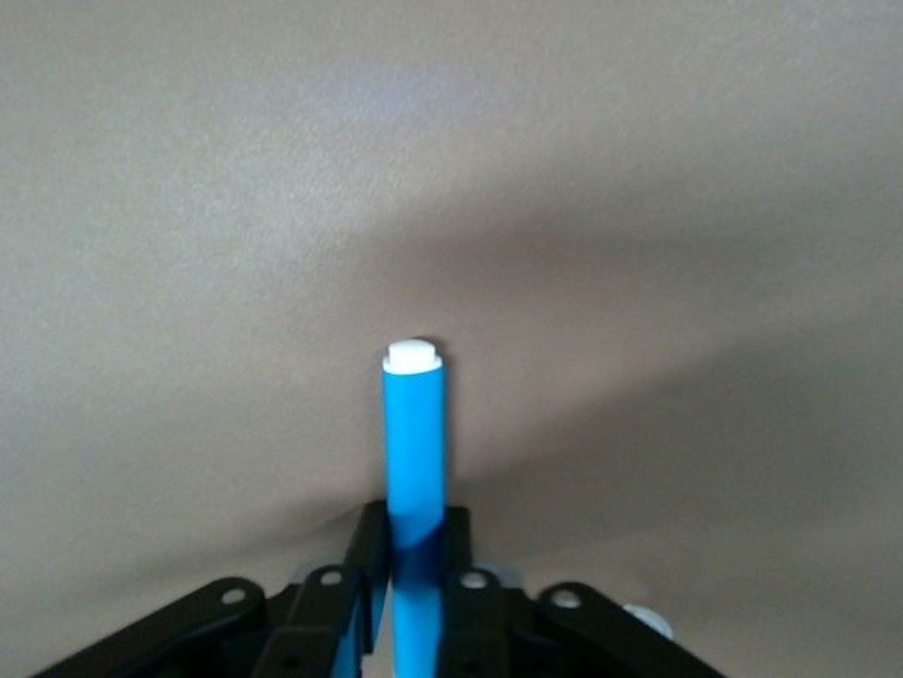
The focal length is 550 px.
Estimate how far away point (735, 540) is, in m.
0.155
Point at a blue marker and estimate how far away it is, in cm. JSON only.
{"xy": [412, 367], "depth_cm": 13.6}
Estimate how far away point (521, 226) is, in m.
0.139
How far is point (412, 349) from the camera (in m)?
0.138
